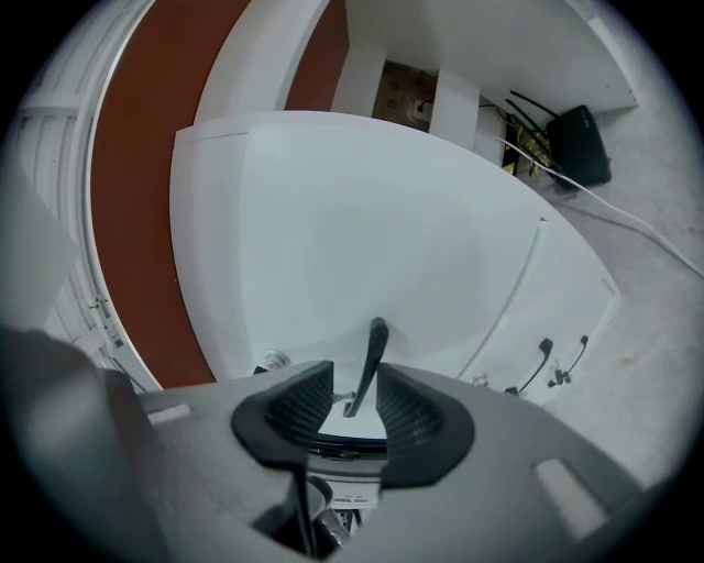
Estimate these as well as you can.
Which is nearer to us in this shot, the spot at pixel [469, 282] or the spot at pixel [377, 127]? Reply in plain English.
=> The closer one is the spot at pixel [377, 127].
If I'm looking through this camera, how far away is the drawer at [364, 230]? Measure in millimeters. Reply in plain English.
=> Approximately 81 millimeters.
is the spot at pixel [436, 286] further away than 40 millimeters from cam
(yes/no)
=> yes
What's the camera's distance to the spot at pixel [470, 245]? Measure in millimeters. Reply in plain English.
=> 80 millimeters or so.
How far into the scene is the spot at pixel [407, 227], counting from the camera? Measure in millimeters. Reply in plain English.
=> Close to 79 millimeters.
